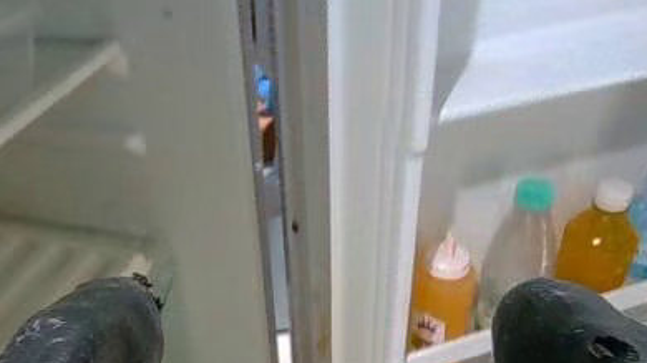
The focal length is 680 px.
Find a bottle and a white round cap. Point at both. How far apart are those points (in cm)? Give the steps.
Bottle: pixel (601, 242), depth ≈ 59.0 cm
White round cap: pixel (612, 193), depth ≈ 57.1 cm
Difference across the image ≈ 4.1 cm
Depth difference = 59.0 - 57.1 = 1.9 cm
Distance = √(difference across the image² + depth difference²) = √(4.1² + 1.9²) = 4.5 cm
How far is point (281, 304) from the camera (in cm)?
59.9
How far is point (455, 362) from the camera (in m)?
0.576
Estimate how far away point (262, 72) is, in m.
0.460
